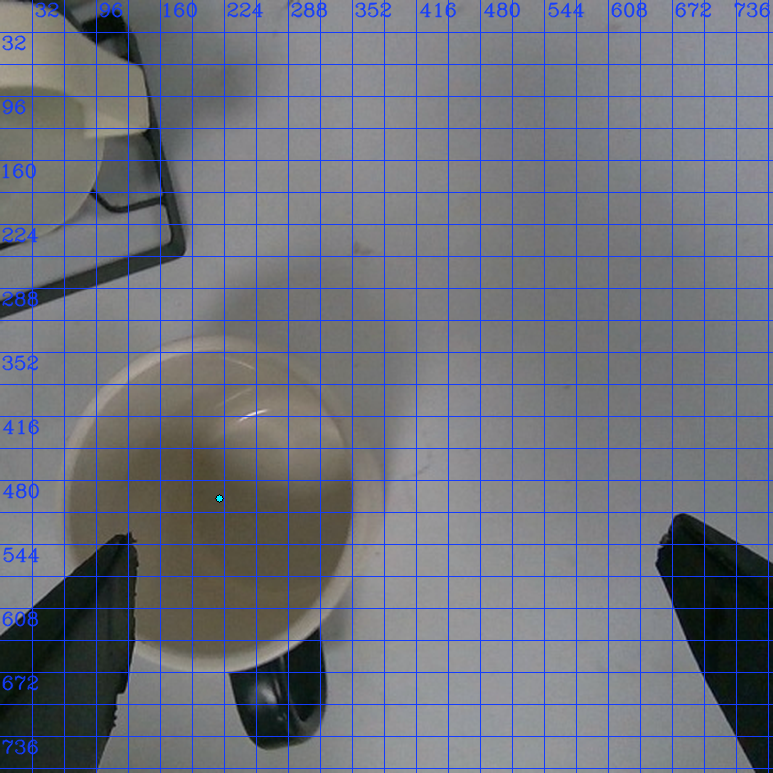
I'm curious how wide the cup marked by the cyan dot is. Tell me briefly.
3.6 in

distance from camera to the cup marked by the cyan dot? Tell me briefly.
Somewhere near 10.5 in.

